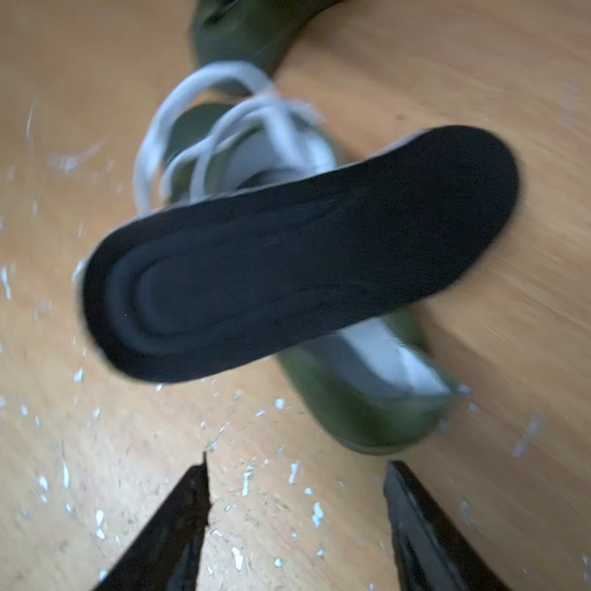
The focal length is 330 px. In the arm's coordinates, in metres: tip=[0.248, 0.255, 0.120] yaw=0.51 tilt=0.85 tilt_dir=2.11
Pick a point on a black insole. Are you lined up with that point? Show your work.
Black insole: at (225, 279)
Going straight down, the gripper lands at: (294, 458)
Offset right in the image ≈ -0.028 m
Offset up in the image ≈ 0.069 m
Image right, in the arm's axes = (cos(yaw), sin(yaw)) = (cos(0.51), sin(0.51)) = (0.873, 0.488)
Image up, in the arm's axes = (-sin(yaw), cos(yaw)) = (-0.488, 0.873)
Move = offset right × image right + offset up × image up = -0.028 × (0.873, 0.488) + 0.069 × (-0.488, 0.873) = (-0.058, 0.047) m
Target = tip + move = (0.248, 0.255) + (-0.058, 0.047) = (0.190, 0.302) m
Length of the move = √((-0.058)² + 0.047²) = 0.075 m
Lined up (within 0.02 m)? 0.075 ≥ 0.02, so no
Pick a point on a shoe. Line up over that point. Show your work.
Shoe: at (238, 29)
Going straight down, the gripper lands at: (294, 458)
Offset right in the image ≈ -0.042 m
Offset up in the image ≈ 0.284 m
Image right, in the arm's axes = (cos(yaw), sin(yaw)) = (cos(0.51), sin(0.51)) = (0.873, 0.488)
Image up, in the arm's axes = (-sin(yaw), cos(yaw)) = (-0.488, 0.873)
Move = offset right × image right + offset up × image up = -0.042 × (0.873, 0.488) + 0.284 × (-0.488, 0.873) = (-0.175, 0.227) m
Target = tip + move = (0.248, 0.255) + (-0.175, 0.227) = (0.073, 0.482) m
Length of the move = √((-0.175)² + 0.227²) = 0.287 m
Already lined up (within 0.02 m)? 0.287 ≥ 0.02, so no
